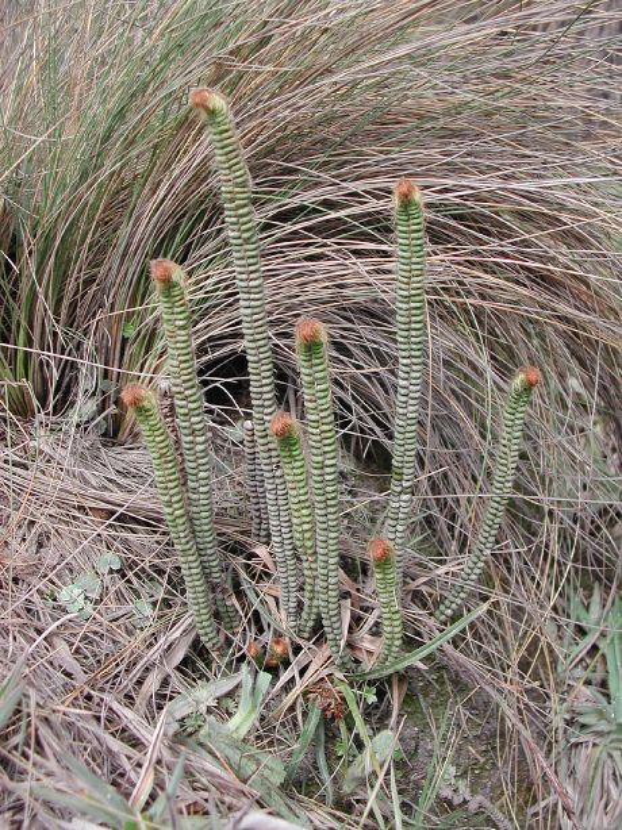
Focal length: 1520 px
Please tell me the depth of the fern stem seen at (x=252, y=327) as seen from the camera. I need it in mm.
867 mm.
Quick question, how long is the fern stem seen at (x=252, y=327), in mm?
300 mm.
